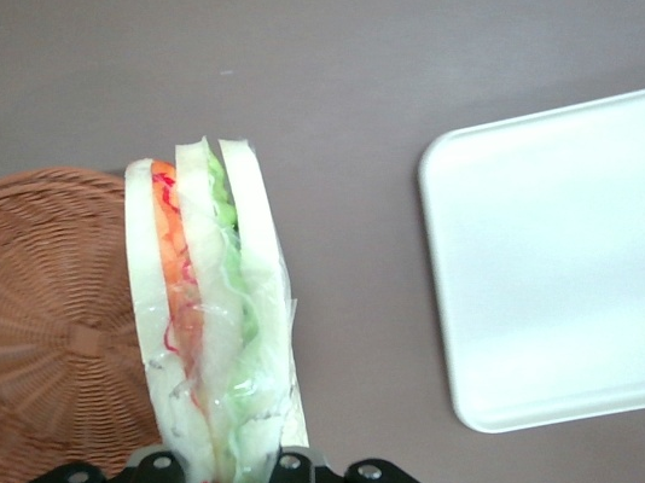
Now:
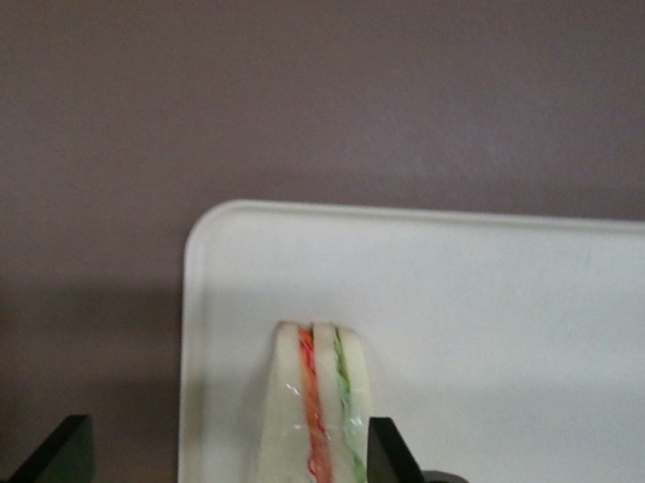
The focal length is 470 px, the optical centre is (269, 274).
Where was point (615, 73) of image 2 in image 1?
out of view
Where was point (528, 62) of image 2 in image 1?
out of view
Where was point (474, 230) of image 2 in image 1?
[621, 105]
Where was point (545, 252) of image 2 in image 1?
out of view
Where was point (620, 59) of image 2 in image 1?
out of view
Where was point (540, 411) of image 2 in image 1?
out of view
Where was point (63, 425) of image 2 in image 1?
on the gripper
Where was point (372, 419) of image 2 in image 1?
on the gripper
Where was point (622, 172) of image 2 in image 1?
out of view
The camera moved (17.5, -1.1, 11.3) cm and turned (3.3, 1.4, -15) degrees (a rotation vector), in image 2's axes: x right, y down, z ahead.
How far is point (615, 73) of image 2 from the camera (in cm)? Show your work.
Match in image 1: out of view, so can't triangulate
Depth by eye ≈ 25.7 cm
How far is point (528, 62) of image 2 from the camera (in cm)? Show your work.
Match in image 1: out of view, so can't triangulate
Depth by eye ≈ 25.9 cm
